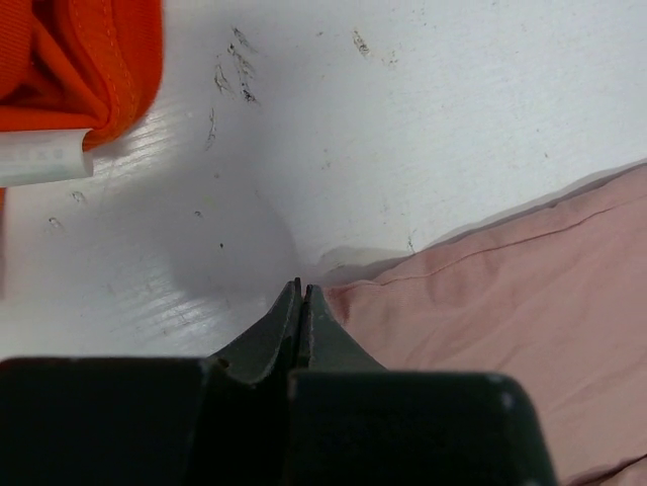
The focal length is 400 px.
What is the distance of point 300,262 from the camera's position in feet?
0.561

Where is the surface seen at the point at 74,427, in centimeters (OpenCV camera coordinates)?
(-1.9, 1.4, 3.1)

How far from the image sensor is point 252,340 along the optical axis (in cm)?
9.1

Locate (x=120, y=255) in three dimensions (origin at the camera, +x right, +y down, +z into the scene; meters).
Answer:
(-0.076, 0.004, 0.149)

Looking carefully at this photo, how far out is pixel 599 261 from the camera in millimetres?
223

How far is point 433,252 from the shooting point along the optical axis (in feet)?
0.619

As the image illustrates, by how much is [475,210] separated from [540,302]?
0.251 ft

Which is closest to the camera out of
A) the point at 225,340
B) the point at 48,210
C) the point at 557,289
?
the point at 48,210

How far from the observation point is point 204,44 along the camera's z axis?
0.135m

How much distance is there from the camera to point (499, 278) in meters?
0.207

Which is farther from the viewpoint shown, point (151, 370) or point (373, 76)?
point (373, 76)

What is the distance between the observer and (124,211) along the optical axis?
5.68 inches

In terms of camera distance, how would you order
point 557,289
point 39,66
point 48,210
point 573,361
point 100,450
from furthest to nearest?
point 573,361
point 557,289
point 48,210
point 39,66
point 100,450

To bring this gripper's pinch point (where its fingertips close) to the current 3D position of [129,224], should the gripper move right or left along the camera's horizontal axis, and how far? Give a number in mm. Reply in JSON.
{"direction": "left", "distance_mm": 65}

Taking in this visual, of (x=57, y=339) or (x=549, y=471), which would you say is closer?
(x=549, y=471)

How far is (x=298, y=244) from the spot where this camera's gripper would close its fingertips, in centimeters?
2.7

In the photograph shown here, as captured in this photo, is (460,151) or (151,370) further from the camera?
(460,151)

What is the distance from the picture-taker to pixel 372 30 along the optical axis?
0.490ft

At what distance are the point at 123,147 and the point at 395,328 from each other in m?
0.143

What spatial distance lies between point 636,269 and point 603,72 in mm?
122

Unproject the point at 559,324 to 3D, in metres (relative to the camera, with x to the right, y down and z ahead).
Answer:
(0.140, 0.046, 0.231)

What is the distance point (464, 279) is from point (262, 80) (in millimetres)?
134

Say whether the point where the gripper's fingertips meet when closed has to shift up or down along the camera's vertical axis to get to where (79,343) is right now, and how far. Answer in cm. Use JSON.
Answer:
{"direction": "down", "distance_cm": 2.1}

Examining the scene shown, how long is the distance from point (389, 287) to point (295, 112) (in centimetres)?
8.9

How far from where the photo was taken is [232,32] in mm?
136

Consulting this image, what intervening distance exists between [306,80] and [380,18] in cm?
3.7

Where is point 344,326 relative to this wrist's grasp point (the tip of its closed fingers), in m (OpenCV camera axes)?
(0.016, 0.020, 0.035)
